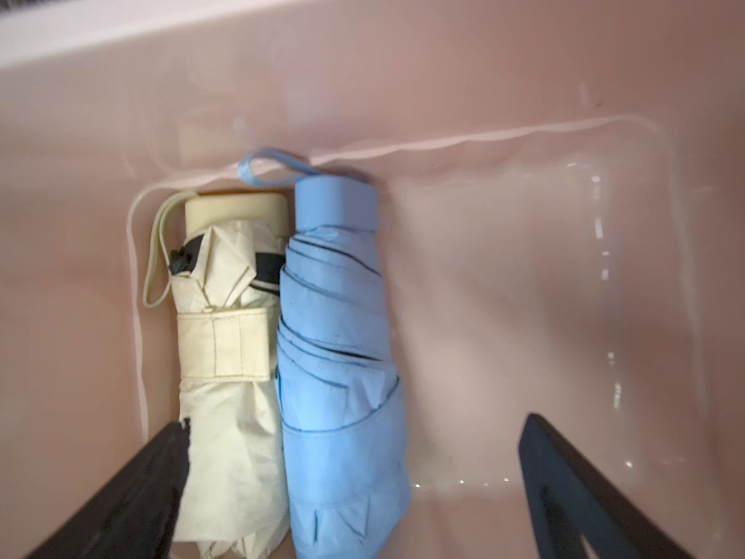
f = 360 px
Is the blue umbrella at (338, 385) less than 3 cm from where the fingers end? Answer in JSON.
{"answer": false}

